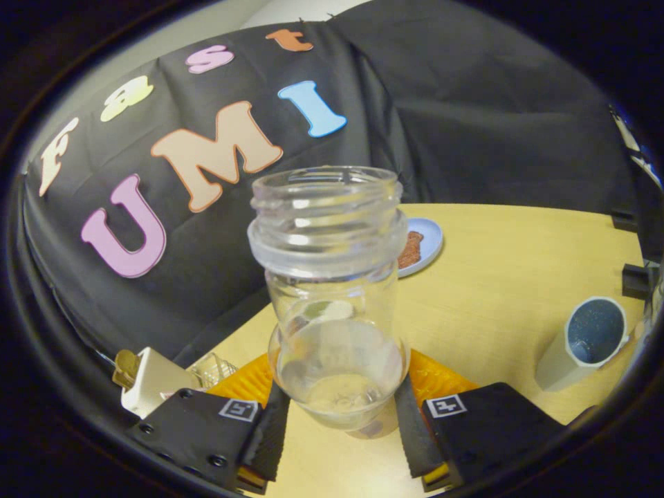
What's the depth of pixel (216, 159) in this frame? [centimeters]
53.1cm or so.

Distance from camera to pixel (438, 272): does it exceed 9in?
Yes.

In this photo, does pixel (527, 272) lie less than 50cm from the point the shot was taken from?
Yes.

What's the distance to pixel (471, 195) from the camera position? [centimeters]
Estimated at 84.7cm.

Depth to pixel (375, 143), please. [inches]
Maybe 31.7in.

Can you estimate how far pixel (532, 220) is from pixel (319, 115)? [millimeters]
Somewhere around 738mm.

